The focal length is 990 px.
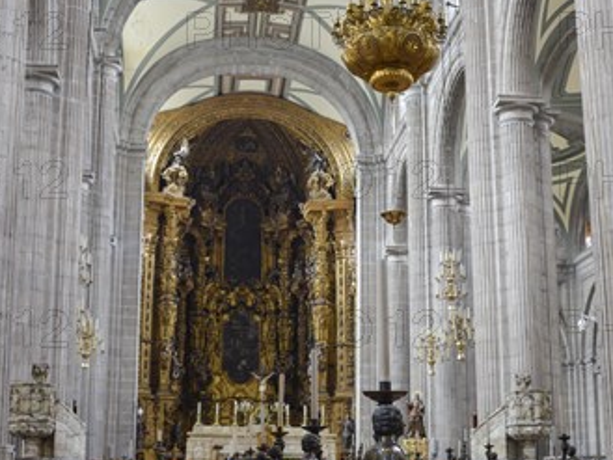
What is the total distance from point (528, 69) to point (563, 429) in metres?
6.38

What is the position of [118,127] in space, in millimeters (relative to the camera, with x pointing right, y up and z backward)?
(-5356, 2926, -28679)

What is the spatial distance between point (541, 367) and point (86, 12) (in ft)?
33.0

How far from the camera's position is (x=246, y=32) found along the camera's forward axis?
29.6 m

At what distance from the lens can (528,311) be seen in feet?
54.0

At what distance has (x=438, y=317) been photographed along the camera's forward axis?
22.5 m

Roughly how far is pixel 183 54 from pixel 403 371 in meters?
11.3

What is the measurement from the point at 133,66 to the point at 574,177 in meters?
13.2

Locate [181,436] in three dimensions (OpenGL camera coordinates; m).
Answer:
(-4.13, -6.87, -33.23)

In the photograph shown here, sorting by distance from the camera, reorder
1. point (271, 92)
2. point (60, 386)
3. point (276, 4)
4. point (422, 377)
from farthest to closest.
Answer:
point (271, 92) > point (276, 4) > point (422, 377) > point (60, 386)

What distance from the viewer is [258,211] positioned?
36.9m

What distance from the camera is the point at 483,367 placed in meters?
17.3

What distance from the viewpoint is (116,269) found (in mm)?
28299

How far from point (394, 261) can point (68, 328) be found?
41.4 feet

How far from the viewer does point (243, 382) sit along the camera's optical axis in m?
34.8

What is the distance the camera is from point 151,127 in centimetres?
3279

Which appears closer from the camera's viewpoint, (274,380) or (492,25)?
(492,25)

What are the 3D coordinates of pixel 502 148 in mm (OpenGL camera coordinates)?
(3497, 1467, -17534)

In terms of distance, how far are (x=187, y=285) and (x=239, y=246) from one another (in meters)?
2.60

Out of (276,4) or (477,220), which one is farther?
(276,4)

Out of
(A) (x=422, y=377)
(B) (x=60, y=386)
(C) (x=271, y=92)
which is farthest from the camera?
(C) (x=271, y=92)

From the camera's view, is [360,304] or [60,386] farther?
[360,304]

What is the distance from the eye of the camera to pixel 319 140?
111ft
